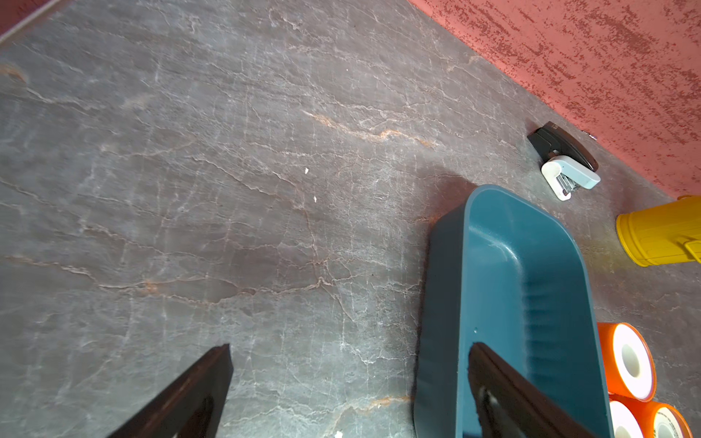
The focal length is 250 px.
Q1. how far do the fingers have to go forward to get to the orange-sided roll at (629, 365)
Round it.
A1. About 0.11 meters.

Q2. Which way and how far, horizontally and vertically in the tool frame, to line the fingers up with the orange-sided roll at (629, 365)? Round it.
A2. Right: 0.31 meters / down: 0.17 meters.

